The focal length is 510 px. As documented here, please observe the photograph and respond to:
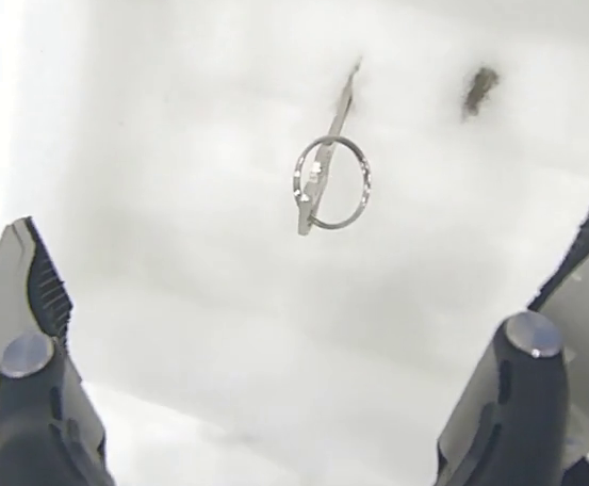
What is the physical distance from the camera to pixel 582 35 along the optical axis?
0.134 m

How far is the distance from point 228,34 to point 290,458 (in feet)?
0.551

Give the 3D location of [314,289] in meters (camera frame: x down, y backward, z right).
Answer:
(0.016, -0.174, 0.006)

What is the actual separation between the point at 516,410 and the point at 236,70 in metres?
0.127

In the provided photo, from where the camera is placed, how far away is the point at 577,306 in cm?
8.3

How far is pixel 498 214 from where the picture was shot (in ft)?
0.513

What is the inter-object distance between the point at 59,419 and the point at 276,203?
102mm

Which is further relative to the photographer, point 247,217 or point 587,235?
point 247,217

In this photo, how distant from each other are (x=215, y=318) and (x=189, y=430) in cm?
5.6

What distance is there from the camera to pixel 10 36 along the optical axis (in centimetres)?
17.8

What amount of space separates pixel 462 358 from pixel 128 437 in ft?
0.482

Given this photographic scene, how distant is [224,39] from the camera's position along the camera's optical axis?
0.528ft

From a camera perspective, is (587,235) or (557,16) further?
(557,16)

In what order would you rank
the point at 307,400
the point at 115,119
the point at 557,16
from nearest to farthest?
1. the point at 557,16
2. the point at 115,119
3. the point at 307,400

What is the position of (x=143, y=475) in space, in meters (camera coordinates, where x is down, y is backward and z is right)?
(0.103, -0.233, -0.068)

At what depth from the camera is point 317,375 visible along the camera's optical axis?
203 millimetres

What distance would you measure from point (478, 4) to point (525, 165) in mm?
49

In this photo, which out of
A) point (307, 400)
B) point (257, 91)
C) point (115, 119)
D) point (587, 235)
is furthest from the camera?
point (307, 400)

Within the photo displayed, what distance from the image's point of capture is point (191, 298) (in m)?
0.198

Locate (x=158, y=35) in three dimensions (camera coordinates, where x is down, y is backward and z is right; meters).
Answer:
(-0.071, -0.169, -0.048)

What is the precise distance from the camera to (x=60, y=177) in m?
0.193

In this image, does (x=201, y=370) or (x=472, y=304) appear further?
(x=201, y=370)

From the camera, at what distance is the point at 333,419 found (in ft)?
0.684
